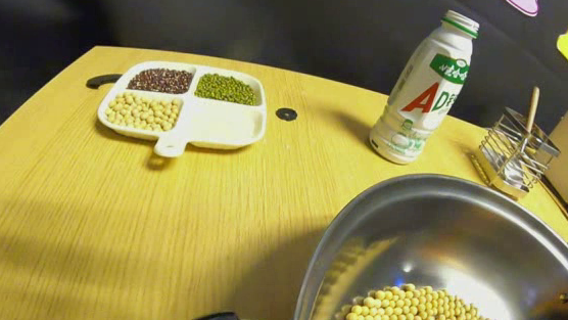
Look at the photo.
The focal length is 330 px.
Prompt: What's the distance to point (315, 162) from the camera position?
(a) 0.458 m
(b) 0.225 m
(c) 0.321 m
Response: c

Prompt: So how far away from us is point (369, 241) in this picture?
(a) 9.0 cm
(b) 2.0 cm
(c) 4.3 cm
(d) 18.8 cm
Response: d

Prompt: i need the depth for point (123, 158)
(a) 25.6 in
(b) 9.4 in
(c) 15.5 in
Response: b

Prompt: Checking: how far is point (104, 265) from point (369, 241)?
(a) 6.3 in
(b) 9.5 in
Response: a

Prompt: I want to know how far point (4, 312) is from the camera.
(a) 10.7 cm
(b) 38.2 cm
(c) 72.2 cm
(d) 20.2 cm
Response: a

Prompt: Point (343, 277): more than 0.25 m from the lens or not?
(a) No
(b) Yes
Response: a

